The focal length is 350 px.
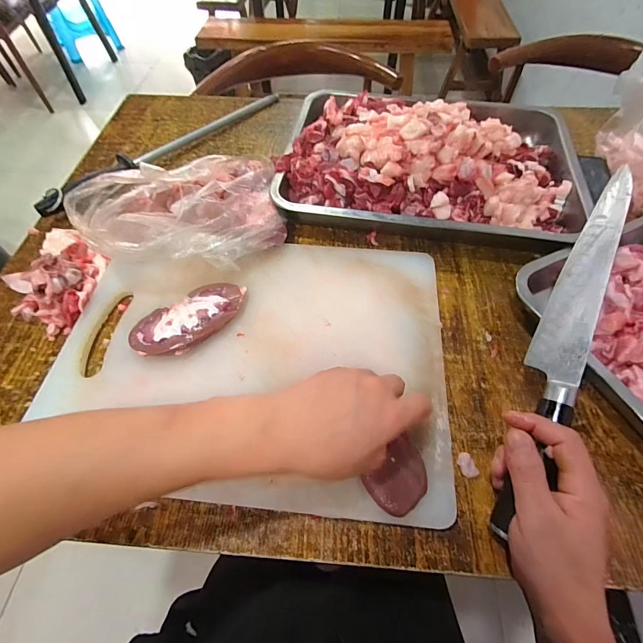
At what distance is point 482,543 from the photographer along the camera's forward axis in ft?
0.917

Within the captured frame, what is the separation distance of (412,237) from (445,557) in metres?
0.348

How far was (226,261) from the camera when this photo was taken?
0.387 meters

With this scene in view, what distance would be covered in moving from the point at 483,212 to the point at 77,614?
116.3 centimetres

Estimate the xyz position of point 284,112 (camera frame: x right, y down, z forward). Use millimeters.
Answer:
(-66, -371, 618)

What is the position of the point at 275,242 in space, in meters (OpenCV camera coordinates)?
(-0.055, -0.095, 0.418)

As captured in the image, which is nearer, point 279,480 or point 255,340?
point 279,480

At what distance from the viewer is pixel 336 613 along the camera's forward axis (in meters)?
0.372

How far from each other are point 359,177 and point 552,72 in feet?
5.208

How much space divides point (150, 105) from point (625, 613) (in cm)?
142.9

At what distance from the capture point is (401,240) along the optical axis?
45.1cm

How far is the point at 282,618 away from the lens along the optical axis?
0.370 meters

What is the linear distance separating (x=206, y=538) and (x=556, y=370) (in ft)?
1.041

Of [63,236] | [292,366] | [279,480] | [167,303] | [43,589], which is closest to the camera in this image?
[279,480]

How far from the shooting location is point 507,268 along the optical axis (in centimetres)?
42.7

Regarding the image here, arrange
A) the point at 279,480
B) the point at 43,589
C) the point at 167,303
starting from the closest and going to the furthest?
the point at 279,480 < the point at 167,303 < the point at 43,589

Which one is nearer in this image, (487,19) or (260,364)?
(260,364)

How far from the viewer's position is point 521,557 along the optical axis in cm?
23.1

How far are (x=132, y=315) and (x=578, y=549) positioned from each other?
1.402ft

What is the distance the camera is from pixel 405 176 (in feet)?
1.379

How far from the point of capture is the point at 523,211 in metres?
0.417

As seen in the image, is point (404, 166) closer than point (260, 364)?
No

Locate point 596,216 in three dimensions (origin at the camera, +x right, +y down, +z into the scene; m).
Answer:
(0.248, -0.094, 0.313)
